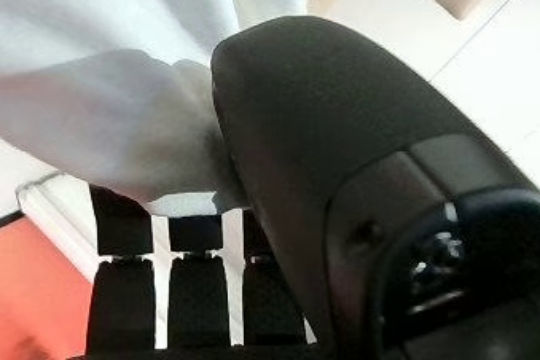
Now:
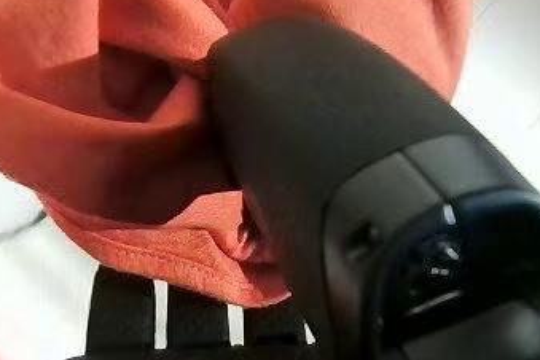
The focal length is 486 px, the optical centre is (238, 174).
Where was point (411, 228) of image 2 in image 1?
on the gripper
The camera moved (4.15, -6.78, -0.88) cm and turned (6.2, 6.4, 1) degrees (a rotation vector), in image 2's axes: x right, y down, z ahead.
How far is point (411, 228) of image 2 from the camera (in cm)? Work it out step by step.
Same point in image 1: it moves with the camera, so can't triangulate
Depth ≈ 4.8 cm
